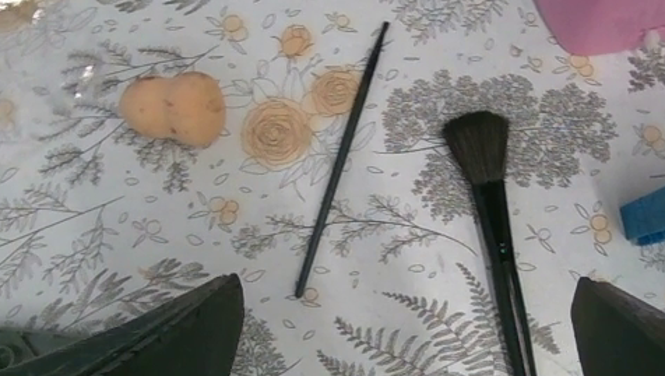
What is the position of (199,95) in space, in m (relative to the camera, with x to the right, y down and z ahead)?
(-0.066, -0.047, 0.320)

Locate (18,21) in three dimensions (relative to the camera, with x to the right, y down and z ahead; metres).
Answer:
(-0.180, -0.096, 0.379)

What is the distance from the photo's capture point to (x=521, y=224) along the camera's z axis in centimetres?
32.0

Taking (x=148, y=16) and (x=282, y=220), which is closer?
(x=282, y=220)

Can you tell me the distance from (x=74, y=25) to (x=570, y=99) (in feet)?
0.955

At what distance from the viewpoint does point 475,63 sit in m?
0.343

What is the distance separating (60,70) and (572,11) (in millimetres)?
290

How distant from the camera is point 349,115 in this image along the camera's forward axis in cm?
34.3

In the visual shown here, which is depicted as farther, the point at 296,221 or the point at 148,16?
the point at 148,16

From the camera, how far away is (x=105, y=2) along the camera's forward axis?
0.377m

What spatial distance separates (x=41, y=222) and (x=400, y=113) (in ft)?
0.679

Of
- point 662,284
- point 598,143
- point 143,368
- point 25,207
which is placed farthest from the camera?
point 25,207

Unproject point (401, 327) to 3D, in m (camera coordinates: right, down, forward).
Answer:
(0.038, 0.075, 0.316)

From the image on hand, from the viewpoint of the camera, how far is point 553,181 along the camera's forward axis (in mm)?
323

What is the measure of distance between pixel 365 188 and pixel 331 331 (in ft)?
0.263

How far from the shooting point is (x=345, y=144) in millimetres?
339

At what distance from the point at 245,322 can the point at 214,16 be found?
0.584 ft

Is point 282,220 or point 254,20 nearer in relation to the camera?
point 282,220

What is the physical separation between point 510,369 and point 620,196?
4.50 inches

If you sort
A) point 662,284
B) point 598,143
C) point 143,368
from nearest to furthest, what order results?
point 143,368 → point 662,284 → point 598,143

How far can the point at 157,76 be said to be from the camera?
362 millimetres

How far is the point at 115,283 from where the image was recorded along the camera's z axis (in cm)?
33.9

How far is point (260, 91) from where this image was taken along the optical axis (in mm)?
354
